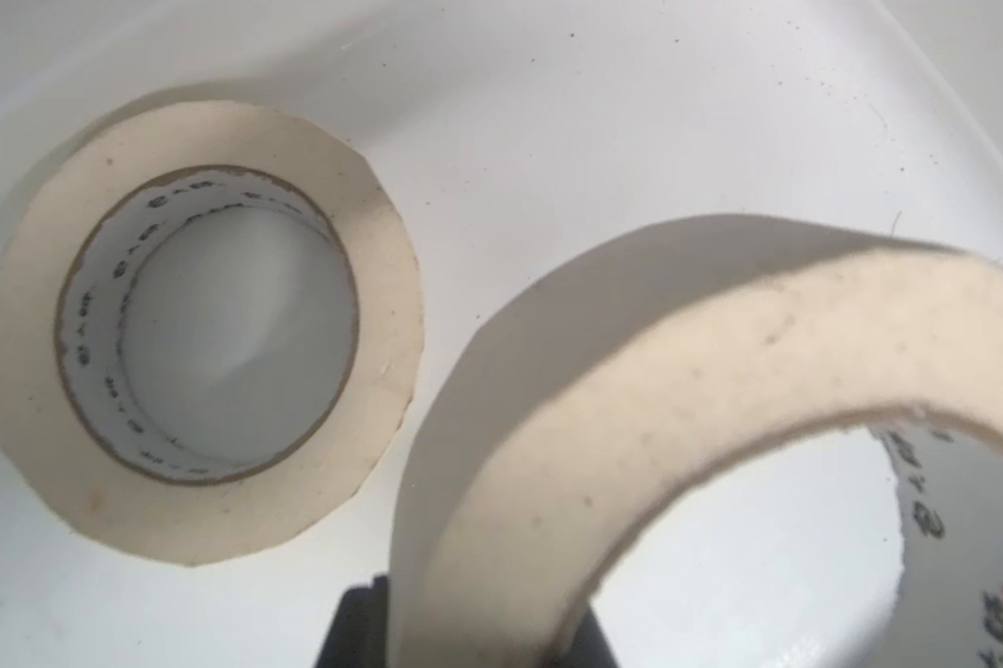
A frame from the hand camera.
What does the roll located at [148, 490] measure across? 115 millimeters
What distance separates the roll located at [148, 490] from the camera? 171 millimeters
